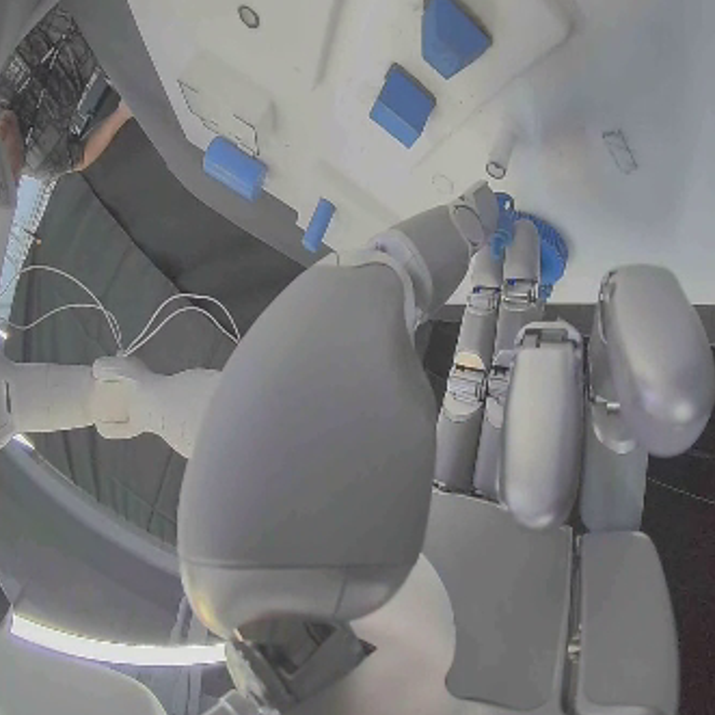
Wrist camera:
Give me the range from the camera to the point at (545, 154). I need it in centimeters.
The point at (545, 154) sits about 9.4 cm away.
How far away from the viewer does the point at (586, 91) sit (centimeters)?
I'd estimate 6.1 cm.
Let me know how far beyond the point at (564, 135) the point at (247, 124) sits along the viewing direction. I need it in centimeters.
Just about 8.4 cm.
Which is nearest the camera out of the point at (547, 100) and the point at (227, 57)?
It's the point at (547, 100).
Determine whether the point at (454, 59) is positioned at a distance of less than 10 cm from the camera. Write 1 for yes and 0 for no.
1
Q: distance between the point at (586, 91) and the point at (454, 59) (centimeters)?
Around 5.0 cm.
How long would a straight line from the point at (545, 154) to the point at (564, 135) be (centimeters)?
Looks like 1.3 cm.
